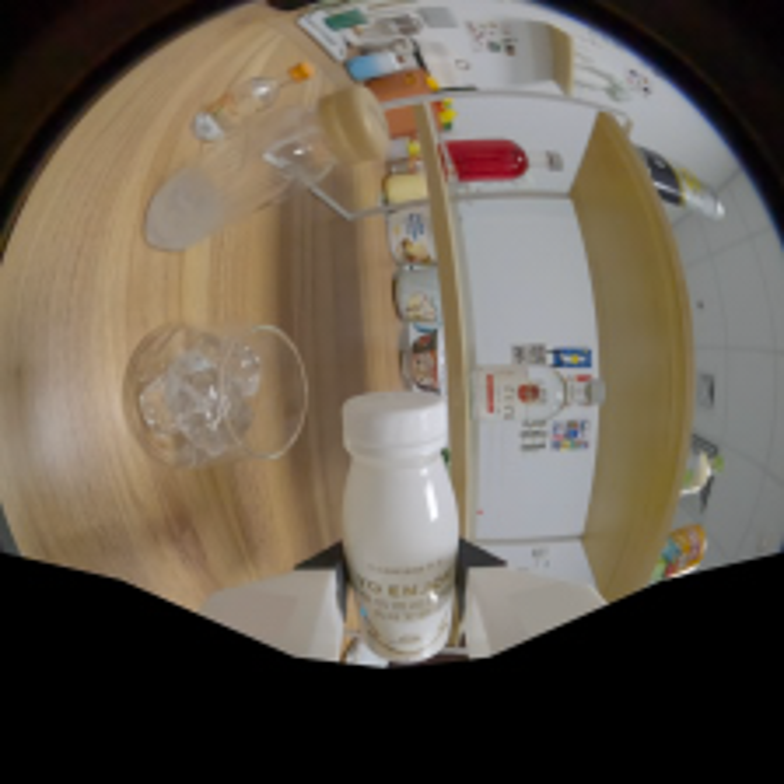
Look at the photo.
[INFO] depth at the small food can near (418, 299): 57.1 centimeters
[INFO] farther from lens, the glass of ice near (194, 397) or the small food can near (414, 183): The small food can
